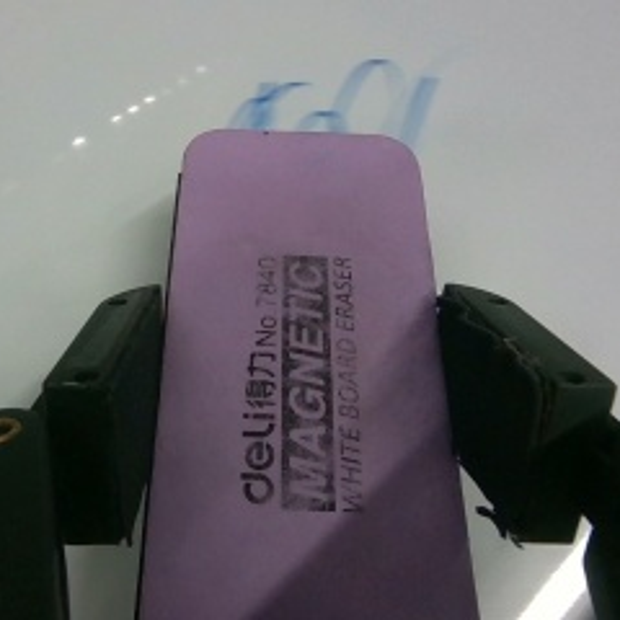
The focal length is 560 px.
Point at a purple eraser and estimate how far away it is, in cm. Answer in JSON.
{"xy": [306, 517], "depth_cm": 7.6}
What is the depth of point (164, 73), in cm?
16.4
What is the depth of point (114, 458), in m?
0.069
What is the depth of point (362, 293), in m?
0.091
